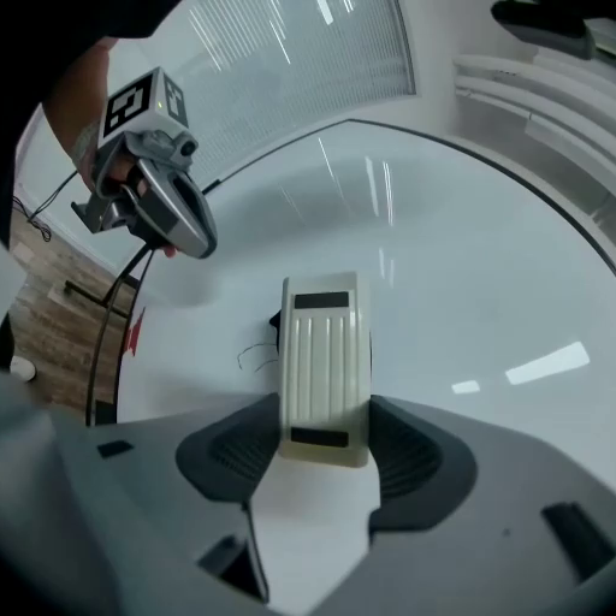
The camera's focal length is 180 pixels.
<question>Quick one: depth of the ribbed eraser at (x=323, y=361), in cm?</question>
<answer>9.0 centimeters</answer>
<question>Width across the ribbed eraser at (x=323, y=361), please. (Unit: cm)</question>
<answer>4.7 centimeters</answer>
